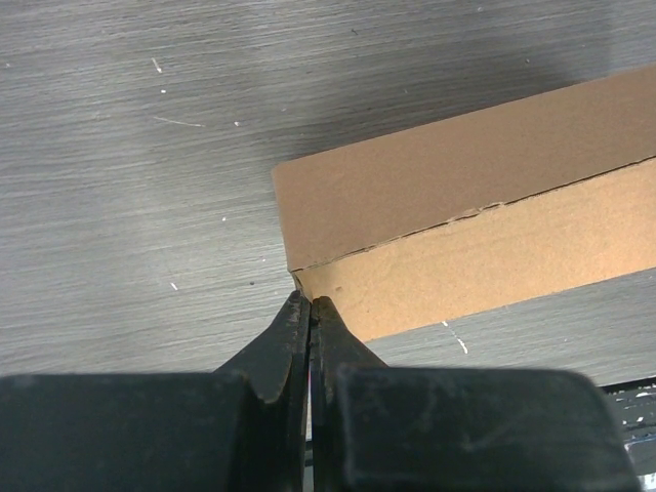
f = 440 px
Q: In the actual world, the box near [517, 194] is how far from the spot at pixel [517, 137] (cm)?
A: 2.8 centimeters
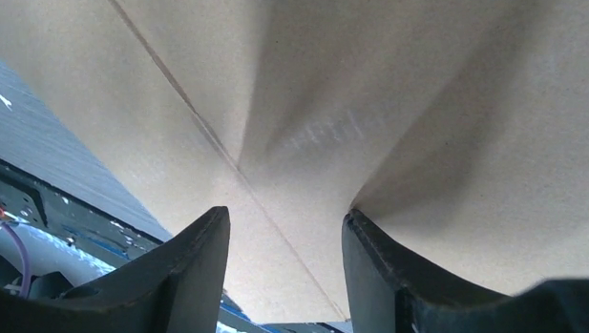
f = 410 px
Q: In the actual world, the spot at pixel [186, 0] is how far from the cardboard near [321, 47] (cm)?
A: 3.9 centimeters
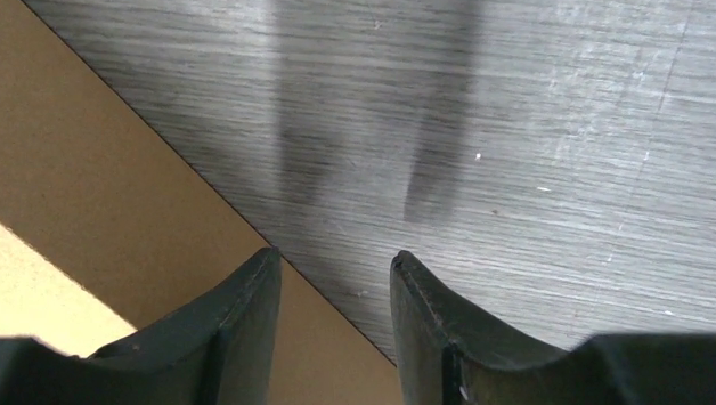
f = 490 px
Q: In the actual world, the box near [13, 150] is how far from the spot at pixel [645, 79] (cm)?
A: 16.2 centimeters
